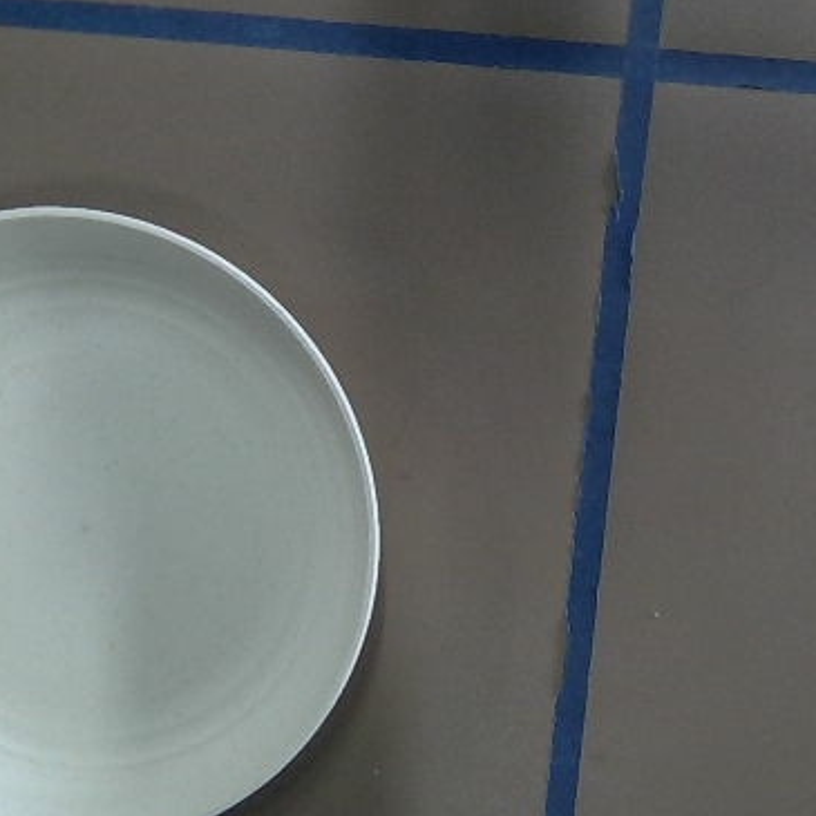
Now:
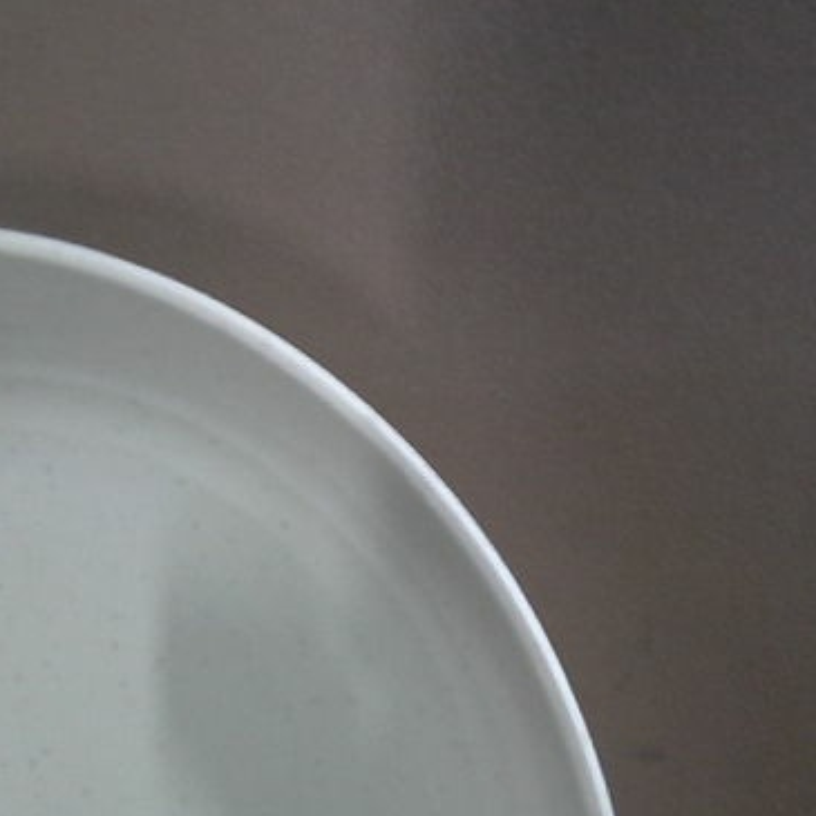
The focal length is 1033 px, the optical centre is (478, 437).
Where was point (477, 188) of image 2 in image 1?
[339, 204]
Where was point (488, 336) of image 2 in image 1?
[341, 275]
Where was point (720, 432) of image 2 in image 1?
[445, 328]
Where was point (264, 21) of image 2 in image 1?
[241, 113]
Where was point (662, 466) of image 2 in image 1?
[418, 342]
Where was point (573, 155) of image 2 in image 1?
[385, 192]
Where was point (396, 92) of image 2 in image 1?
[303, 154]
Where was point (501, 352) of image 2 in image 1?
[346, 283]
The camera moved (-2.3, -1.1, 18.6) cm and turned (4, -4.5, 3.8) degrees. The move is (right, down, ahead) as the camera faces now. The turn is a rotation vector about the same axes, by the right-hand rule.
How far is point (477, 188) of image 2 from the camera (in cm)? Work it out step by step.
In image 1: (339, 204)
Lens distortion: small
Without the rotation = (339, 204) rotated by (-4, 4.5, -3.8) degrees = (410, 287)
Disparity in y = 287 - 188 = 99 px
Pixels from centre = 287 - 437 = -150 px
Depth = (focal length * move down - pixels from centre * move ahead) / disparity = (1033 * (-1.1) - (-150) * 18.6) / 99 = (-1136.3 - (-2790)) / 99 = 1653.7 / 99 = 16.7 cm
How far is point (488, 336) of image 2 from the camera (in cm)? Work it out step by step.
In image 1: (341, 275)
Lens distortion: small
Without the rotation = (341, 275) rotated by (-4, 4.5, -3.8) degrees = (416, 356)
Disparity in x = 416 - 488 = -72 px
Pixels from centre = 416 - 478 = -62 px
Depth = (focal length * move right - pixels from centre * move ahead) / disparity = (1033 * (-2.3) - (-62) * 18.6) / (-72) = (-2375.9 - (-1153.2)) / (-72) = -1222.7 / (-72) = 17.0 cm
